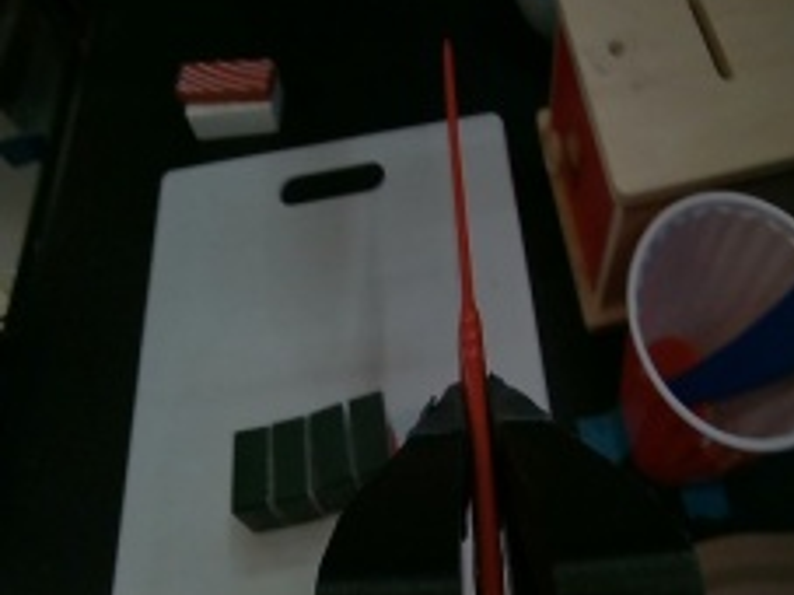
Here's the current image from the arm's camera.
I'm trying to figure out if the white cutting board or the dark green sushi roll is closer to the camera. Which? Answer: Of the white cutting board and the dark green sushi roll, the one in front from the camera's view is the dark green sushi roll.
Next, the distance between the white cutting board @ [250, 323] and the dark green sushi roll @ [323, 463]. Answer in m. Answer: The segment joining the white cutting board and the dark green sushi roll has a length of 0.130 m.
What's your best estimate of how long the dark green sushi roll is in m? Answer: The estimate for the length of the dark green sushi roll is 0.093 m.
